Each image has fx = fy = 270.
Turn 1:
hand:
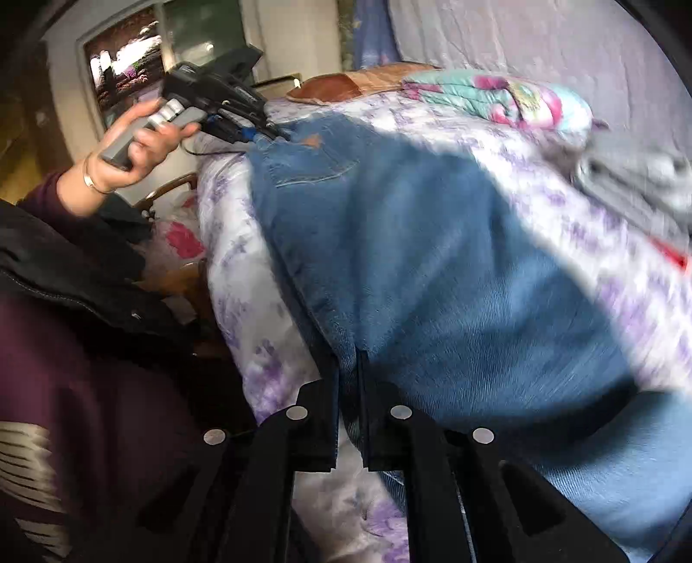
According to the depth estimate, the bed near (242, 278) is 196 mm from the camera.
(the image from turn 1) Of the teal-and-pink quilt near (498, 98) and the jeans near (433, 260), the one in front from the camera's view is the jeans.
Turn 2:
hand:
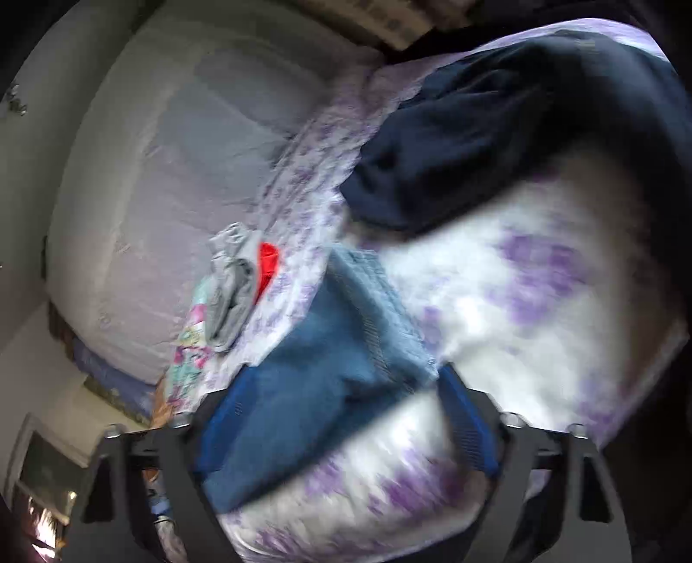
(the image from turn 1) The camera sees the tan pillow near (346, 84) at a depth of 657 mm.
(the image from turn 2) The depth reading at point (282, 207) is 756 mm.
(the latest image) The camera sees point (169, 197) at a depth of 846 mm.
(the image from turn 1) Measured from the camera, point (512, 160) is 295 mm away.
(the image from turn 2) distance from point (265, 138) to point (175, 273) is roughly 700 mm
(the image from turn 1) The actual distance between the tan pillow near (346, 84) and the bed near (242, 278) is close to 799 mm.
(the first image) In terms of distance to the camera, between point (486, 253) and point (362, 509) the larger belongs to point (486, 253).
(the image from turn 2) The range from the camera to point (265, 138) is 773 mm.
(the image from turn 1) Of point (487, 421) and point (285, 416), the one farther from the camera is point (487, 421).
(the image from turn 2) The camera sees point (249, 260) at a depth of 486 mm.
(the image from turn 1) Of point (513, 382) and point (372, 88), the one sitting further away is point (372, 88).
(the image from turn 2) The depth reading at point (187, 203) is 875 mm.
